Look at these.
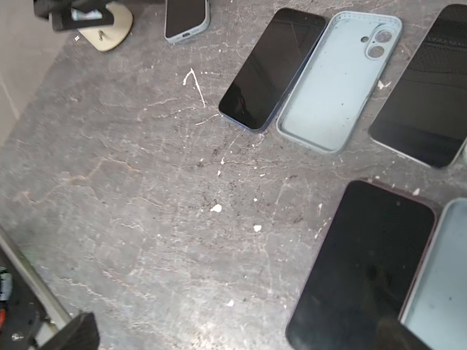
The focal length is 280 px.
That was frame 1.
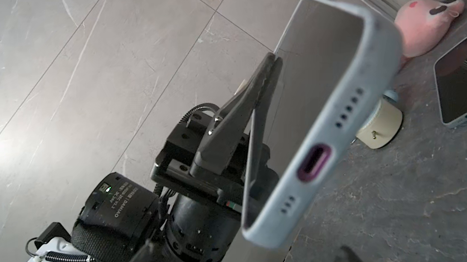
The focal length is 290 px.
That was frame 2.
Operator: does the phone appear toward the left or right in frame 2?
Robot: right
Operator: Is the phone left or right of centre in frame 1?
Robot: right
